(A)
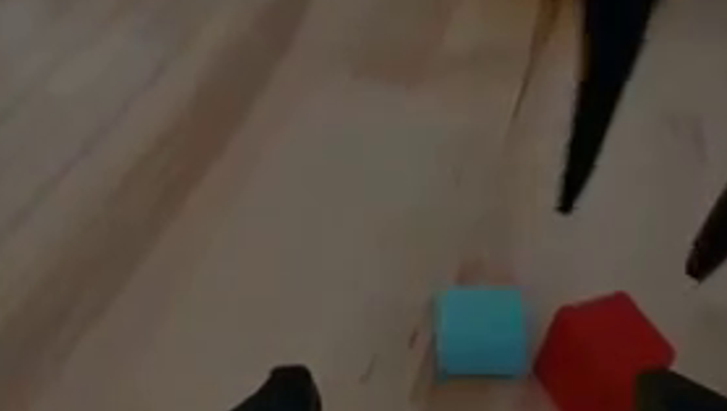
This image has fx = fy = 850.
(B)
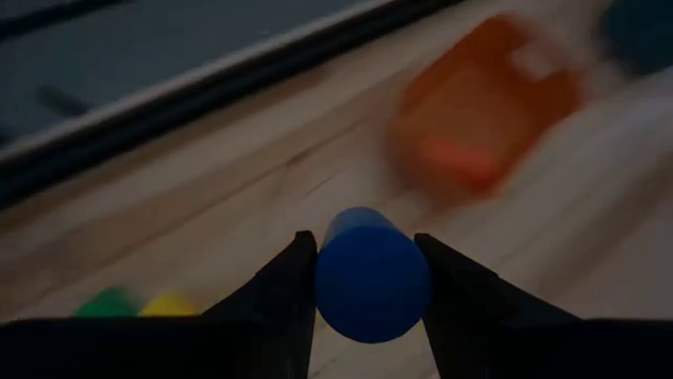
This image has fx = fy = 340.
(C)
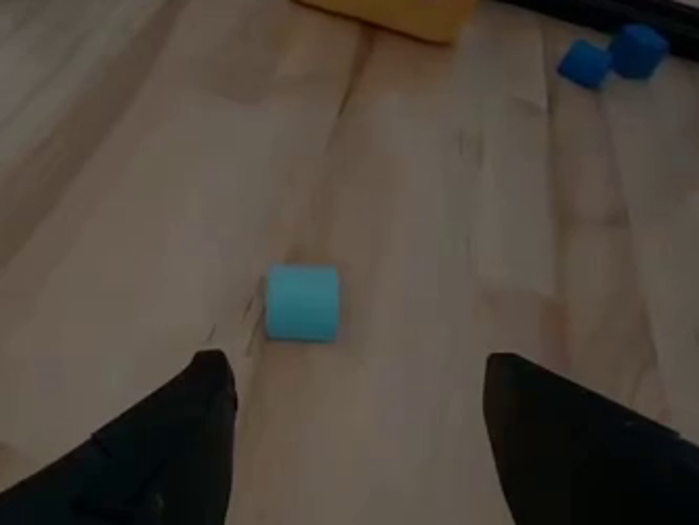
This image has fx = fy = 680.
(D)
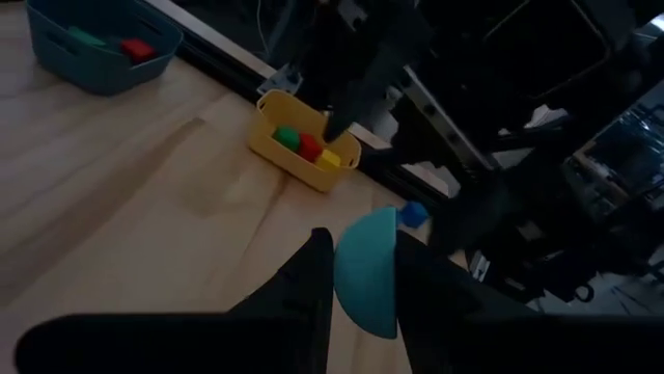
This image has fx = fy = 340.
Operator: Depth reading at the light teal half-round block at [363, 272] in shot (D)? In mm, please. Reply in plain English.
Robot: The range from the camera to the light teal half-round block at [363, 272] in shot (D) is 88 millimetres.
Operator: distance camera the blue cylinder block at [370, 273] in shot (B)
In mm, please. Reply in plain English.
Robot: The distance from the camera to the blue cylinder block at [370, 273] in shot (B) is 83 millimetres.
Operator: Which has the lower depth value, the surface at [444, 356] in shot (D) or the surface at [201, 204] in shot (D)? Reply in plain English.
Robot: Between the surface at [444, 356] in shot (D) and the surface at [201, 204] in shot (D), the one more in the foreground is the surface at [444, 356] in shot (D).
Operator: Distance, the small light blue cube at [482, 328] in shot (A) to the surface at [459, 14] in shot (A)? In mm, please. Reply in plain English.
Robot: As the crow flies, the small light blue cube at [482, 328] in shot (A) to the surface at [459, 14] in shot (A) is 236 millimetres.
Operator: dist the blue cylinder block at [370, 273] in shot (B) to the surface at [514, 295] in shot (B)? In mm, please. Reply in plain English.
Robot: A string stretched from the blue cylinder block at [370, 273] in shot (B) to the surface at [514, 295] in shot (B) would measure 32 millimetres.
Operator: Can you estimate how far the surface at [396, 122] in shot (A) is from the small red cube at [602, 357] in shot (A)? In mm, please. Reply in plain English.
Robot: A string stretched from the small red cube at [602, 357] in shot (A) to the surface at [396, 122] in shot (A) would measure 167 millimetres.
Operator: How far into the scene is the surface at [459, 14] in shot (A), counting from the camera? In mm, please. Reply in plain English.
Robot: Seen from the camera, the surface at [459, 14] in shot (A) lies at a depth of 465 millimetres.
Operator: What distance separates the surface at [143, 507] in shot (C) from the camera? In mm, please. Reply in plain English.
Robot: The surface at [143, 507] in shot (C) appears at a camera distance of 61 millimetres.
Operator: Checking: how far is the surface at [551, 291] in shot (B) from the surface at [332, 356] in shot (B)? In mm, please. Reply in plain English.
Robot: The distance from the surface at [551, 291] in shot (B) to the surface at [332, 356] in shot (B) is 180 millimetres.
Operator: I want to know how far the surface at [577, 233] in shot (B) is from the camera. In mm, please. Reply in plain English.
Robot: Looking through the camera, the surface at [577, 233] in shot (B) is about 287 millimetres away.
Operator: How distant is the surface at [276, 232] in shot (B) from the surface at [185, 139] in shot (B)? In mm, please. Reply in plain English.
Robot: distance from the surface at [185, 139] in shot (B) to the surface at [276, 232] in shot (B) is roughly 95 millimetres
